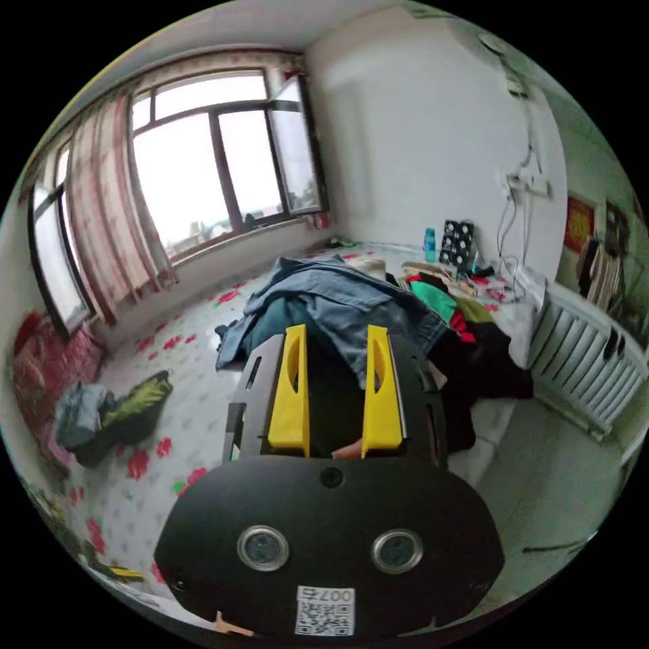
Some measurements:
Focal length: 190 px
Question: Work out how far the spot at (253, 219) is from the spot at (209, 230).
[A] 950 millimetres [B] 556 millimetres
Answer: B

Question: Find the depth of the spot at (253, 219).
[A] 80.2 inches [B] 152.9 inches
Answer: A

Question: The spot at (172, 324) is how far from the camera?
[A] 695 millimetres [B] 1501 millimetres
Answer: B

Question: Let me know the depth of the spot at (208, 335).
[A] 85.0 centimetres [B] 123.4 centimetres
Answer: B

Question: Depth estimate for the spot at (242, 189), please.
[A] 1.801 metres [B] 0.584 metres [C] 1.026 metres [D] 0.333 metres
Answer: A

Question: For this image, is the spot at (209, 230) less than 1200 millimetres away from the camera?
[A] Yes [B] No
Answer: B

